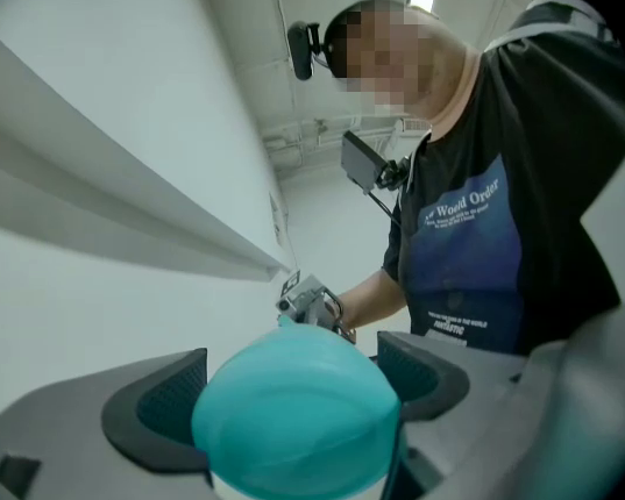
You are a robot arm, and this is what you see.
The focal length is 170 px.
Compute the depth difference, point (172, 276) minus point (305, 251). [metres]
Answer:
-2.006
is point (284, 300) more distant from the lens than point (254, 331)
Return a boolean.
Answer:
false
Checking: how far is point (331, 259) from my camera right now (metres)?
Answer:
2.430
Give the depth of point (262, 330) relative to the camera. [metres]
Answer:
1.152
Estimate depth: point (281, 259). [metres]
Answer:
1.616
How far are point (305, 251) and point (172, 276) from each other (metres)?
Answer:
2.037
